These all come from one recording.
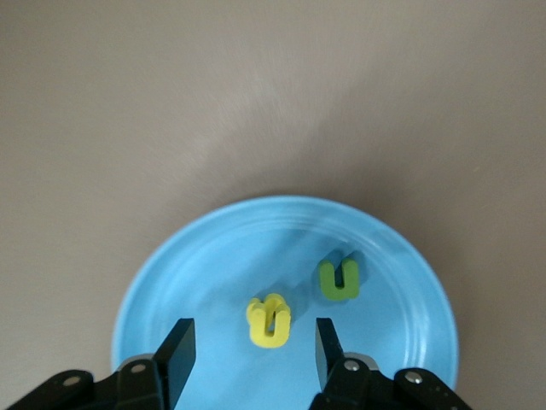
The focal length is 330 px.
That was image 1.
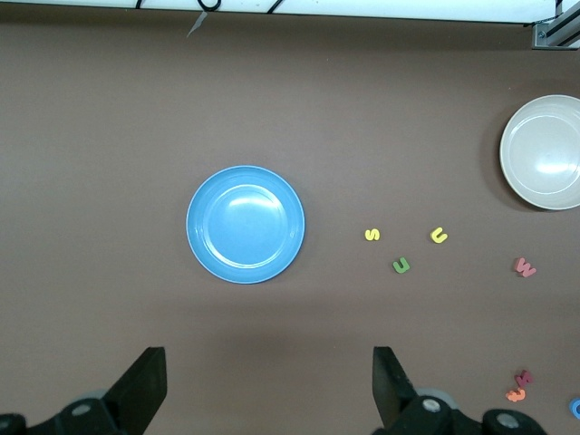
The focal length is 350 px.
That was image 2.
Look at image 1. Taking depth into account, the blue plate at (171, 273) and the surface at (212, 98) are 0.104 meters apart.
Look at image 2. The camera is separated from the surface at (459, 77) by 0.617 meters.
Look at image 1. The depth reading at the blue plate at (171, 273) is 0.190 meters.
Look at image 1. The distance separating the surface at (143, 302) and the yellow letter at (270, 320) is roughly 0.074 meters.
